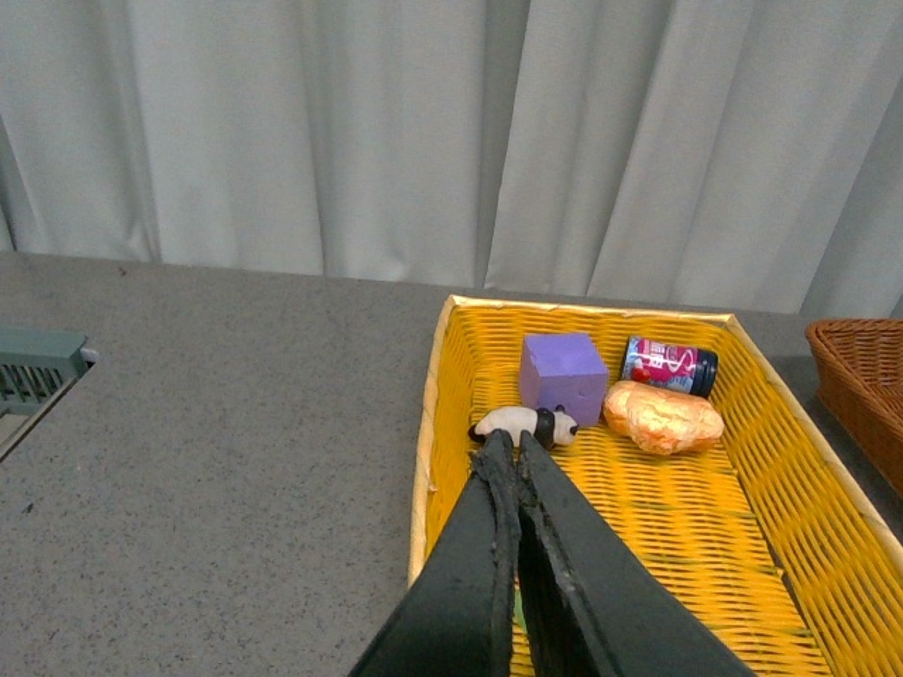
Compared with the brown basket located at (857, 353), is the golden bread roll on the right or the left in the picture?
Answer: Left.
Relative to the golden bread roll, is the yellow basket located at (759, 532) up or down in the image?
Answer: Down.
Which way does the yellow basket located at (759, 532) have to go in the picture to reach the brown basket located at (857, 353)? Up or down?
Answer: Up.
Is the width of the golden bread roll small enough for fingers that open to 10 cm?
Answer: Yes.
